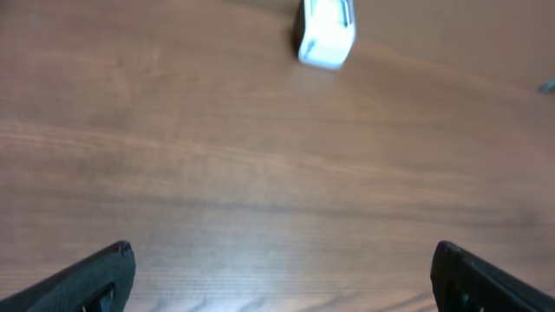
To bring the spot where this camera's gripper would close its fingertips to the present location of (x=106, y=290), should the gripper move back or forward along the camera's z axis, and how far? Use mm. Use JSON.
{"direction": "back", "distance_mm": 18}

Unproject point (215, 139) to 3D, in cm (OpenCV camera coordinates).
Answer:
(-7.3, -2.1, 32.8)

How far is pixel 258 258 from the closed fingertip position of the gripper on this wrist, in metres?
0.176

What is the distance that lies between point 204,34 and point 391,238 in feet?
1.330

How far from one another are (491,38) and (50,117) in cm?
88.0

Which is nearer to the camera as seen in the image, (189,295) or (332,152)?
(189,295)

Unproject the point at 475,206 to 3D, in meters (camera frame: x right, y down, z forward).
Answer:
(0.288, 0.073, 0.407)

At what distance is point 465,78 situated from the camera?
69.8cm

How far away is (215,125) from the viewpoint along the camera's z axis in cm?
34.1

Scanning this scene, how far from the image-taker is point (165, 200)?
26.4 cm

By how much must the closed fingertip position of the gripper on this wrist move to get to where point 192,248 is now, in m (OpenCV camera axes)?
(-0.075, 0.046, 0.151)

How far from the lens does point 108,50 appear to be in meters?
0.360

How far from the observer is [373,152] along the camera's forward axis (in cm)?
40.5

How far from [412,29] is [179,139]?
1.970 feet

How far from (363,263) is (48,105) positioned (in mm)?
363

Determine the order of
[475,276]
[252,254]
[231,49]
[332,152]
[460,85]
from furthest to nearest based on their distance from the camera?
[460,85] → [231,49] → [332,152] → [252,254] → [475,276]

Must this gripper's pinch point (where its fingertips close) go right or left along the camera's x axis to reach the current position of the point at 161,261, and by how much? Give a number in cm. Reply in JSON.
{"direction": "left", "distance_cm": 9.6}

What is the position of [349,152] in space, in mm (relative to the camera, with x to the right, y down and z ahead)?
(97, -6, 388)

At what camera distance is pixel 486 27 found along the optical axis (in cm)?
65.3

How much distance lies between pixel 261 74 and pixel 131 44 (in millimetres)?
184

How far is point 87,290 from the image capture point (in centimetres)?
6.9

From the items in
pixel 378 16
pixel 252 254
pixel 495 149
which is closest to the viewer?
pixel 252 254

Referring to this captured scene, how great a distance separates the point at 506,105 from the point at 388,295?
2.148 feet

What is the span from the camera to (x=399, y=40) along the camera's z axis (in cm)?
66.3

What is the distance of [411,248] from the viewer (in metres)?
0.323

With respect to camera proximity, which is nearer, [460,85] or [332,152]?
[332,152]
